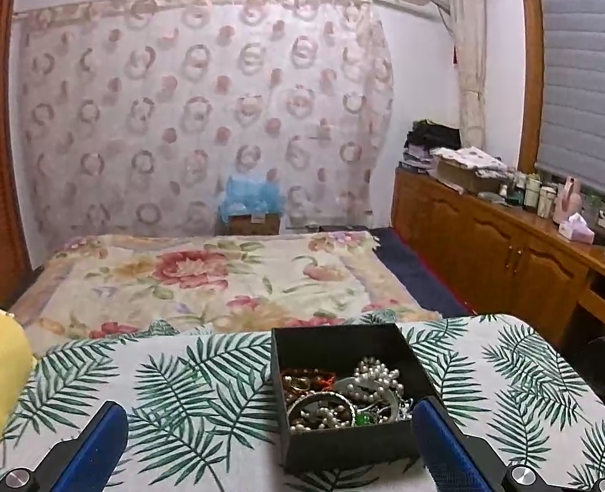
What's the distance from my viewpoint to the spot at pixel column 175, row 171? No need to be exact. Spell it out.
seven feet
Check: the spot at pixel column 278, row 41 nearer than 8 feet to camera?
yes
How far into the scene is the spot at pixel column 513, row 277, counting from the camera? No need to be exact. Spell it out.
five feet
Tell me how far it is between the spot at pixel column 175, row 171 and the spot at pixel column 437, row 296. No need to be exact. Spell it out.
five feet
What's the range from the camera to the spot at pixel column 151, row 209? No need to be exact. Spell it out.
seven feet
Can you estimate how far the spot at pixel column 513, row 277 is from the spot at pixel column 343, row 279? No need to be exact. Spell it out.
three feet
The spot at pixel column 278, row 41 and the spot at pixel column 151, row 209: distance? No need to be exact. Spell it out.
four feet
